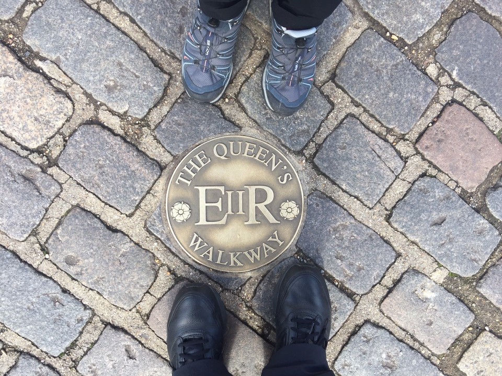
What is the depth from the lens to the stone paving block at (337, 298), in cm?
87.3
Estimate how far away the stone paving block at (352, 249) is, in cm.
87.0
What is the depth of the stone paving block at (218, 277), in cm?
85.8
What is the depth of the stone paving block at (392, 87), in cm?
87.0
